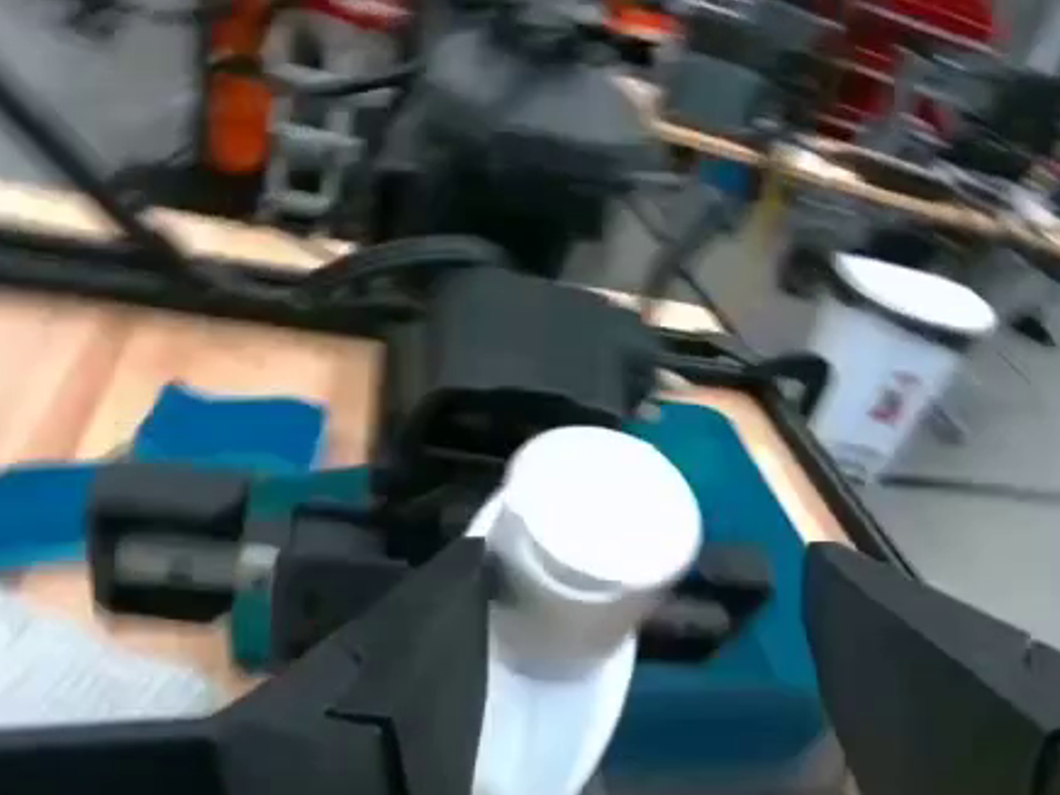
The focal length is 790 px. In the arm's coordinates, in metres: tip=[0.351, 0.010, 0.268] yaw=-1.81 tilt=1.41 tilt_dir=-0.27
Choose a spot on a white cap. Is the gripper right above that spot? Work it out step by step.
White cap: at (588, 513)
Spot straight below the gripper: (662, 572)
Error right in the image ≈ -0.013 m
Error up in the image ≈ 0.001 m
Image right, in the arm's axes = (cos(yaw), sin(yaw)) = (cos(-1.81), sin(-1.81)) = (-0.237, -0.972)
Image up, in the arm's axes = (-sin(yaw), cos(yaw)) = (0.972, -0.237)
Move = error right * image right + error up * image up = -0.013 * (-0.237, -0.972) + 0.001 * (0.972, -0.237) = (0.004, 0.012) m
Target = tip + move = (0.351, 0.010) + (0.004, 0.012) = (0.355, 0.022) m
Length of the move = sqrt(0.004^2 + 0.012^2) = 0.013 m
Lined up (within 0.02 m)? 0.013 < 0.02, so yes
